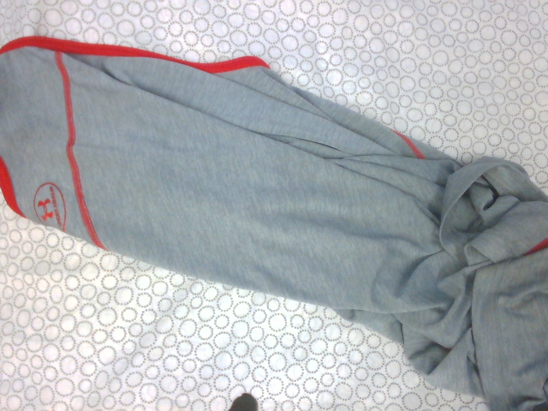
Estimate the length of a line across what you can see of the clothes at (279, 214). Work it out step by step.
Actual span ~ 19.9 cm
Endpoints: (249, 289), (327, 101)
Apparent span = sqrt((327 - 249)**2 + (289 - 101)**2) = 204 px
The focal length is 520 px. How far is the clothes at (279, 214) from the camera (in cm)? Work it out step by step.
Distance from the camera = focal length * actual span / apparent span = 520 * 19.9 / 204 = 50.7 cm
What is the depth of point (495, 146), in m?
0.53
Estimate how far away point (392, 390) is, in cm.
50.7
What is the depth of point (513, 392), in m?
0.47
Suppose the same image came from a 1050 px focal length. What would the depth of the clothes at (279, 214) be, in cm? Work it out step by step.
Distance from the camera = focal length * actual span / apparent span = 1050 * 19.9 / 204 = 102.4 cm
